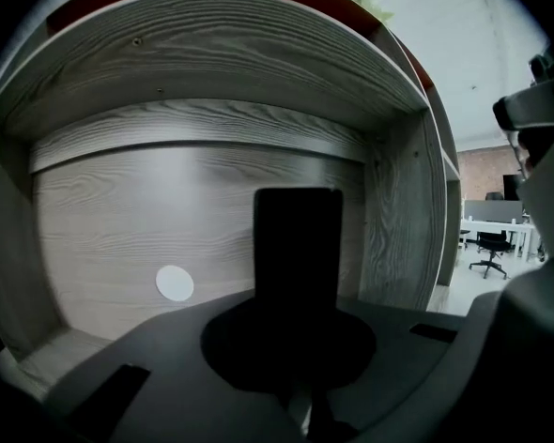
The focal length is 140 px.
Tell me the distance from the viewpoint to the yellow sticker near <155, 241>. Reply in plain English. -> I'd need a view that shows the yellow sticker, and this one doesn't.
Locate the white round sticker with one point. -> <176, 283>
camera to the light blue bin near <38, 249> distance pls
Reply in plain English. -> This image doesn't seem to have a light blue bin in it.
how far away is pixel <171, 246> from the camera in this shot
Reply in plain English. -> The camera's distance to pixel <171, 246> comes out to 133 mm.
